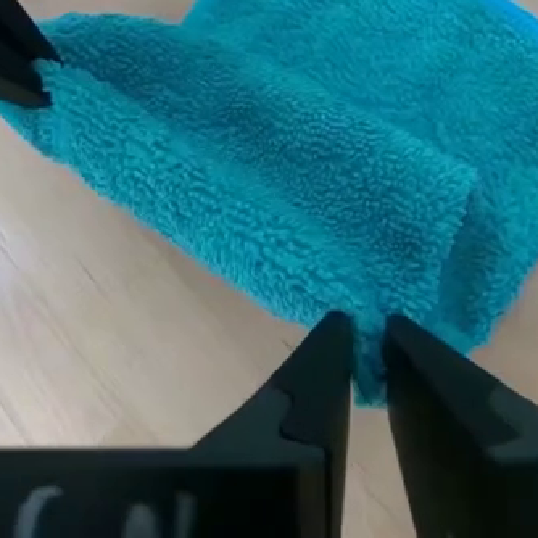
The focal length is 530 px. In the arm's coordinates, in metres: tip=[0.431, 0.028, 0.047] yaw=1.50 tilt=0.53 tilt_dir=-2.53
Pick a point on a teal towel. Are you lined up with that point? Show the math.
Teal towel: pixel (361, 134)
Spot straight below the gripper: (427, 317)
Gap right in the picture ≈ -0.014 m
Gap up in the picture ≈ 0.051 m
Picture right, in the arm's axes = (cos(yaw), sin(yaw)) = (cos(1.50), sin(1.50)) = (0.071, 0.997)
Picture up, in the arm's axes = (-sin(yaw), cos(yaw)) = (-0.997, 0.071)
Move = gap right · picture right + gap up · picture up = -0.014 · (0.071, 0.997) + 0.051 · (-0.997, 0.071) = (-0.052, -0.010) m
New position = tip + move = (0.431, 0.028) + (-0.052, -0.010) = (0.379, 0.018) m
Distance to move = √((-0.052)² + (-0.010)²) = 0.053 m
Lined up (within 0.02 m)? 0.053 ≥ 0.02, so no
